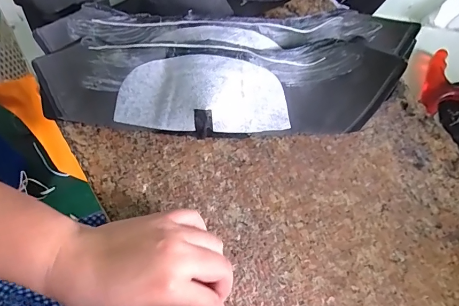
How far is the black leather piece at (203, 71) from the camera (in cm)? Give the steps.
Edges: (33, 66), (402, 76)
Real span ≈ 32.3 cm
Span in pixels = sqrt((402 - 33)^2 + (76 - 66)^2) = 369 px
Focal length ≈ 360 px
Distance from the camera = focal length * real span / span in pixels = 360 * 32.3 / 369 = 31.5 cm
